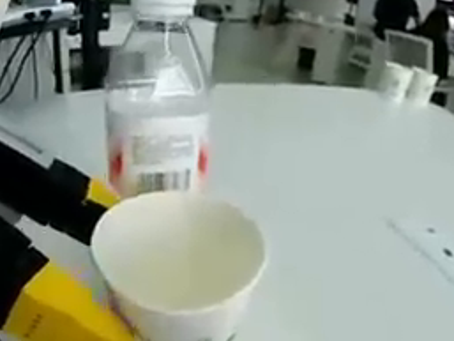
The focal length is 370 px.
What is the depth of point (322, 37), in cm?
384.1
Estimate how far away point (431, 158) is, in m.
0.48
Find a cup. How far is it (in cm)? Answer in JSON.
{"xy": [177, 253], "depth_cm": 14.6}
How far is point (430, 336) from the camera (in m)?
0.21
